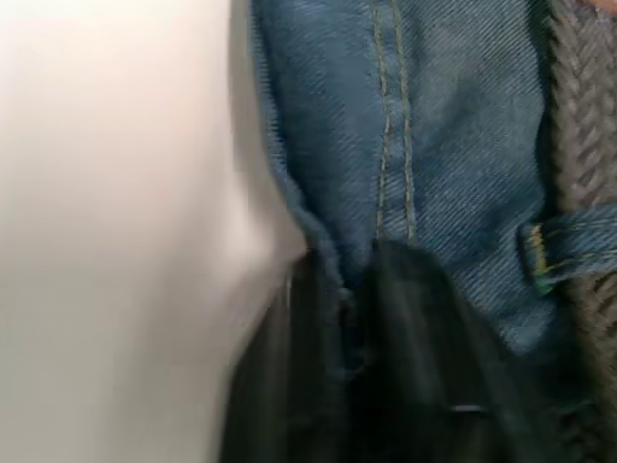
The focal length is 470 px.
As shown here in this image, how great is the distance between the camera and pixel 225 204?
0.097 metres

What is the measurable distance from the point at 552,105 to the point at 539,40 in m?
0.016

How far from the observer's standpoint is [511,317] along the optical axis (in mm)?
93

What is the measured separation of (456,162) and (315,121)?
0.105 feet

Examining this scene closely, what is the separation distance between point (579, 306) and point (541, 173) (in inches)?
1.15

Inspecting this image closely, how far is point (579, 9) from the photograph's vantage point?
3.89 inches

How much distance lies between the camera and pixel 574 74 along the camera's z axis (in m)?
0.098

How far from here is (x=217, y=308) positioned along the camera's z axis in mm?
93

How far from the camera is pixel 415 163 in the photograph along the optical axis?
98mm

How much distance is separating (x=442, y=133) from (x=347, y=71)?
25 millimetres

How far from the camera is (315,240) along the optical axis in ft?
0.285

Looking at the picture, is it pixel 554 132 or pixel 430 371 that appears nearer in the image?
pixel 430 371

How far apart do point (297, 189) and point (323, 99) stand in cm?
1.8

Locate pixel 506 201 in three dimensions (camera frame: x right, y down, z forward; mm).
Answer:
(42, -6, 98)

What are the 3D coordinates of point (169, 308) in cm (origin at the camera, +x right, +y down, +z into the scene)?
(-2.7, 1.5, 9.3)

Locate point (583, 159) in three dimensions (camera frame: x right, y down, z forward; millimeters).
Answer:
(57, -15, 95)

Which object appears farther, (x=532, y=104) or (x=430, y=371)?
(x=532, y=104)

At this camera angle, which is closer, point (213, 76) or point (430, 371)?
point (430, 371)

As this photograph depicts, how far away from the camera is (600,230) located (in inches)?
3.53

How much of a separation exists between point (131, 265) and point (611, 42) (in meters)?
0.110

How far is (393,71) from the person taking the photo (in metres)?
0.099
